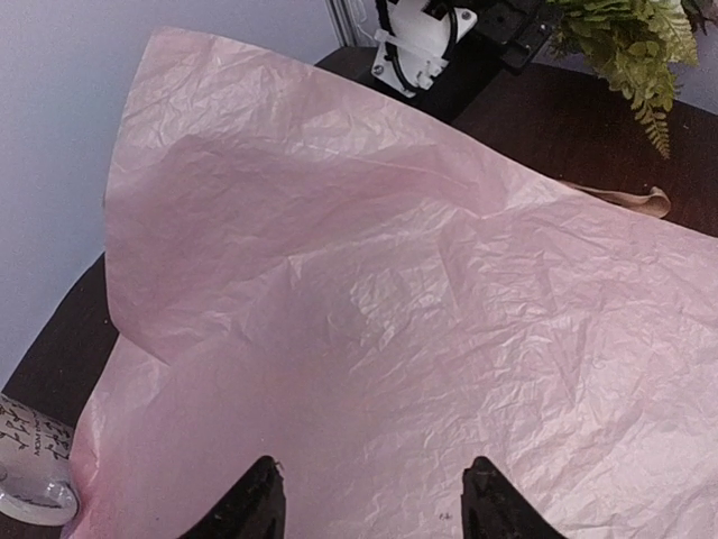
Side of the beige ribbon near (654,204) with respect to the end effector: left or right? right
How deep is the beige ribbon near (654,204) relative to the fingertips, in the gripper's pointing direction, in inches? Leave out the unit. 7.9
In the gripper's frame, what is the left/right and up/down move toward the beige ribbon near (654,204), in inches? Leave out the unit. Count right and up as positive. [9.6, 1.6]
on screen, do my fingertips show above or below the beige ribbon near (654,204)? below
